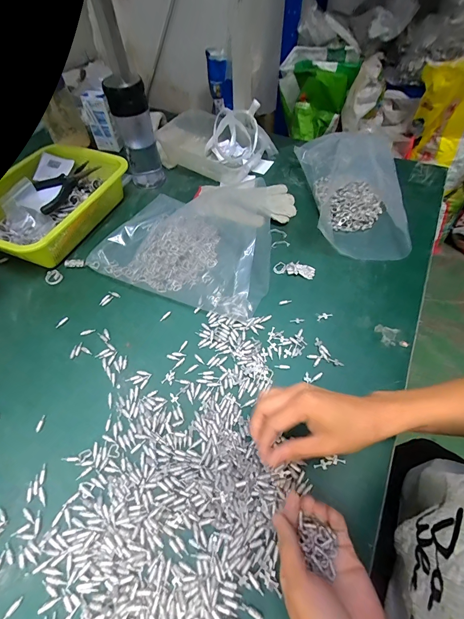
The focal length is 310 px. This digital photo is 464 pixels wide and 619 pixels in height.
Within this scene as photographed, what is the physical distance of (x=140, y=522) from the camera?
1.003 feet

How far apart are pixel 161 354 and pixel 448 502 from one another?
33.5 cm

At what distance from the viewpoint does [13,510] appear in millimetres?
322

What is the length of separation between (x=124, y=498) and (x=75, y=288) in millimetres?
328

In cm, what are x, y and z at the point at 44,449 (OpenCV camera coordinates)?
(-21.7, 16.2, 35.6)

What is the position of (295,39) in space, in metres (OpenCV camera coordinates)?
(0.323, -1.373, 1.576)

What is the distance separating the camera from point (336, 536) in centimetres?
26.9

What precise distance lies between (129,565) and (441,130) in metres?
1.84

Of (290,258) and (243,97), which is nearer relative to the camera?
(290,258)

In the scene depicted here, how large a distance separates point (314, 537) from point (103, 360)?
319 millimetres

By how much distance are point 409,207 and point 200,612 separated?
63.4 centimetres

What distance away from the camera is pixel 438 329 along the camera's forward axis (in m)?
1.29

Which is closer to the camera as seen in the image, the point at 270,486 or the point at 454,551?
the point at 454,551

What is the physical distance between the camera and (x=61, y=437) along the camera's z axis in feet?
1.19

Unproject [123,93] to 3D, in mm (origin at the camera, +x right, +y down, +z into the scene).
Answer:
(-186, -369, 536)

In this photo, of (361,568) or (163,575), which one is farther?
(163,575)

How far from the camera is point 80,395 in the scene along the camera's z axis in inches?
15.43

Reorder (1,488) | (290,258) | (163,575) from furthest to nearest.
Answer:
1. (290,258)
2. (1,488)
3. (163,575)

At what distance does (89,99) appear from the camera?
0.68 meters

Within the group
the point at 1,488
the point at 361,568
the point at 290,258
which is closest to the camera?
the point at 361,568

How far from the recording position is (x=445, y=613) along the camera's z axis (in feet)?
0.55

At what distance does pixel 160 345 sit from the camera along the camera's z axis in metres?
0.43

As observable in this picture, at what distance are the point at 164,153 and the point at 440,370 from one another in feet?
4.01
